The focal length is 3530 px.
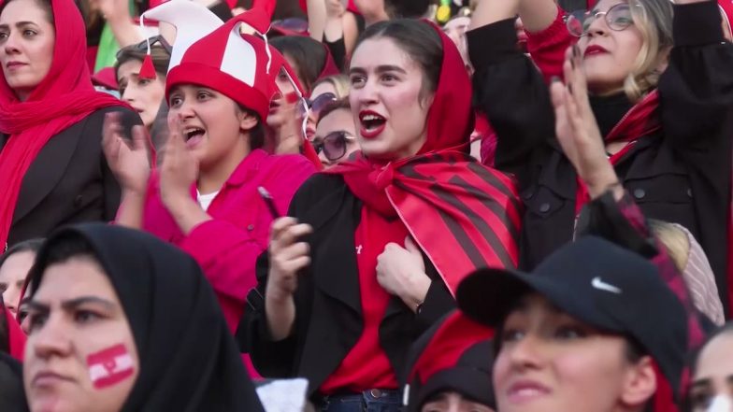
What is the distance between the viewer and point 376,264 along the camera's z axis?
34.8 feet

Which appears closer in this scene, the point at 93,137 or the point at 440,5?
the point at 93,137

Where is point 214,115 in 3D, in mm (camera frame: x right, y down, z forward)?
(-537, -321, 12484)

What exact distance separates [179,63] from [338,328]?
8.02 ft

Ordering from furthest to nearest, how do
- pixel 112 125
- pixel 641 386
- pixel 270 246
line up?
pixel 112 125, pixel 270 246, pixel 641 386

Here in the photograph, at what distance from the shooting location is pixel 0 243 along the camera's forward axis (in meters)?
13.4

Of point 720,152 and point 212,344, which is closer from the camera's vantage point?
point 212,344

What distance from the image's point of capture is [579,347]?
23.6 feet

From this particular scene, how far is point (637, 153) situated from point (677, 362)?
3.43 m

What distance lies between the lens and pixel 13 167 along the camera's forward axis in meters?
13.4

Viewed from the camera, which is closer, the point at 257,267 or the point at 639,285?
the point at 639,285

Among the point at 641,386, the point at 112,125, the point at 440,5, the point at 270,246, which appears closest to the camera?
the point at 641,386

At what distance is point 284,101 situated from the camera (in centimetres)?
1307

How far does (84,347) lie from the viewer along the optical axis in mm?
7984

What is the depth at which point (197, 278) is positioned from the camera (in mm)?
8297

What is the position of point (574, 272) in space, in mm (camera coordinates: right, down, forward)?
(432, 138, 7336)

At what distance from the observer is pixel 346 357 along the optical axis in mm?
10367

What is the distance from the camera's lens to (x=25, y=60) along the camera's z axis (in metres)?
14.0

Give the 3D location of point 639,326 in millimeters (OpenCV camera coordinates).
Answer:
(556, 246, 7195)

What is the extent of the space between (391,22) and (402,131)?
0.52 meters

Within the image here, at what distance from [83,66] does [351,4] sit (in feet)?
15.0

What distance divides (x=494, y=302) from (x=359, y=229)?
3181 mm

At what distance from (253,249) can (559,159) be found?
1169 millimetres
